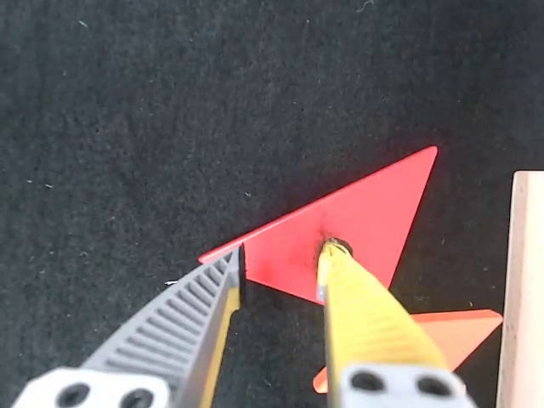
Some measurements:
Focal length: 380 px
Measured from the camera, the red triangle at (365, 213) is 147 mm away.
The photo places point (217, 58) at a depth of 144 mm.
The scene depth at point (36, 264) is 145 mm.
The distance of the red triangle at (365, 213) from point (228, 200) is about 53 mm.
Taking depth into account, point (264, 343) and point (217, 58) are 111 mm apart.
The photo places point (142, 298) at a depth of 146 mm.
